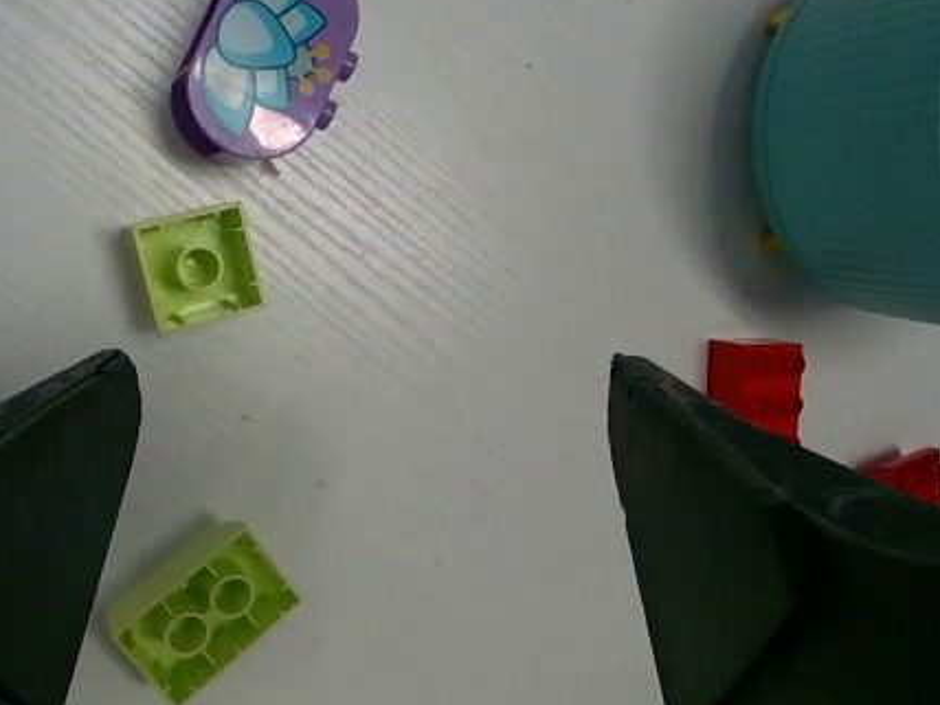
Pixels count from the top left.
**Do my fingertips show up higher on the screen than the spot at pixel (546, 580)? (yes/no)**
yes

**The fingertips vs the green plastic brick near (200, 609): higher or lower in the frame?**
higher

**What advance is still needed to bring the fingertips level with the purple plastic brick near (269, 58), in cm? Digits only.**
11.6

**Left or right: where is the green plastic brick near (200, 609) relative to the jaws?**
left

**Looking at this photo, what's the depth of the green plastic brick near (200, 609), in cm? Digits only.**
24.9

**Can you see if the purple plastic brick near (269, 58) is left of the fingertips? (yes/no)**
yes

